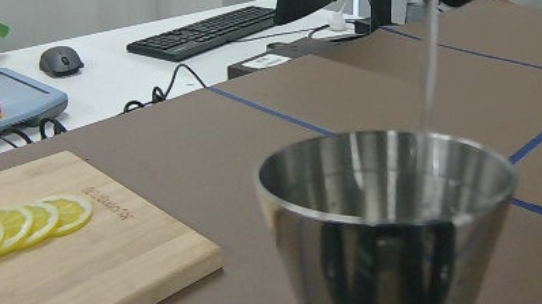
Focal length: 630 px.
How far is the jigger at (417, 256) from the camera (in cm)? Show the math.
Physical size ≈ 6.8 cm
Endpoints: (280, 256), (491, 256)
Size in pixels = 491 - 280 = 211 px
Distance from the camera = focal length * physical size / size in pixels = 630 * 6.8 / 211 = 20.3 cm
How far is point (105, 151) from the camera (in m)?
0.66
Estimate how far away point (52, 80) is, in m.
1.16
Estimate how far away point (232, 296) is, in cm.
44.4
